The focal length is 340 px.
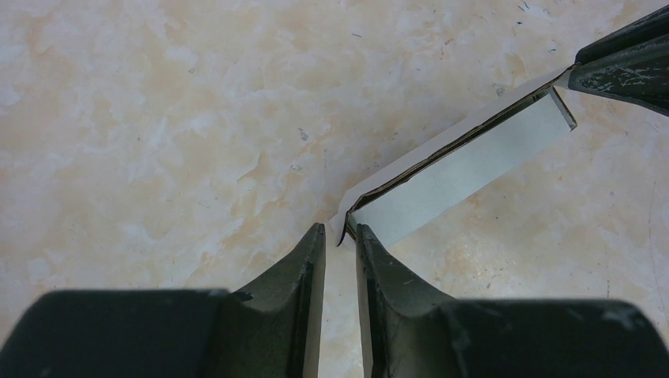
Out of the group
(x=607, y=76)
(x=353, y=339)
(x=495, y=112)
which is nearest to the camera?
(x=607, y=76)

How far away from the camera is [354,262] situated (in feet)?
0.768

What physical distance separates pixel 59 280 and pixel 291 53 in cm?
22.7

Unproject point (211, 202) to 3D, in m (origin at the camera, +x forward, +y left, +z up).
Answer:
(0.238, 0.090, -0.010)

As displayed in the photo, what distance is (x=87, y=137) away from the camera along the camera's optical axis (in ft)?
0.799

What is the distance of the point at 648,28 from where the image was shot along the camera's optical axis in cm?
12.8

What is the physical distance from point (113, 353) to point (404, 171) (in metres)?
0.144

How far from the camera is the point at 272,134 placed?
0.816 ft

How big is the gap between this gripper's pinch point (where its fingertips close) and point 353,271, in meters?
0.092

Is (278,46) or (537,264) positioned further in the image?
(278,46)

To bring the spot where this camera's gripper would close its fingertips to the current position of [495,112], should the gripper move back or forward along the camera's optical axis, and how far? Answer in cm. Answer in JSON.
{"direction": "forward", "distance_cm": 2.1}

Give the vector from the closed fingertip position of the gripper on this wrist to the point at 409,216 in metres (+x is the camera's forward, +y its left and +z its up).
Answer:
(0.012, -0.033, 0.007)

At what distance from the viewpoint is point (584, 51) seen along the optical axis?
15.2 centimetres

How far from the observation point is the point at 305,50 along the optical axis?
262 mm

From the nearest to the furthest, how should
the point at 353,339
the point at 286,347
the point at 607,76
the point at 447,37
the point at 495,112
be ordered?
the point at 286,347, the point at 607,76, the point at 495,112, the point at 353,339, the point at 447,37

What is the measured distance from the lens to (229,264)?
231mm

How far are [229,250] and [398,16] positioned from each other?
0.220 m

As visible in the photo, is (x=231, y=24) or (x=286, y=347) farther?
(x=231, y=24)

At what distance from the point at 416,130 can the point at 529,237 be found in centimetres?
11.1

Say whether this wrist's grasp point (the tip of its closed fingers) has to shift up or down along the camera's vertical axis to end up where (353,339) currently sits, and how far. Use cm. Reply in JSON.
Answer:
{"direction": "down", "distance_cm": 8.1}

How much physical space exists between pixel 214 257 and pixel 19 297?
0.129 metres

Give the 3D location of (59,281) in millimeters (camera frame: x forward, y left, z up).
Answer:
(225, 188, -62)

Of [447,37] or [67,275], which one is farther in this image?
[447,37]

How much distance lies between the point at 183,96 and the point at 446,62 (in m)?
0.202

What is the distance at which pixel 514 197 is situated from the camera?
9.70 inches

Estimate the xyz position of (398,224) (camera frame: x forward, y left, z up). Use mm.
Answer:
(161, -27, -17)

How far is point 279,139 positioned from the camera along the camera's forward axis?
248mm
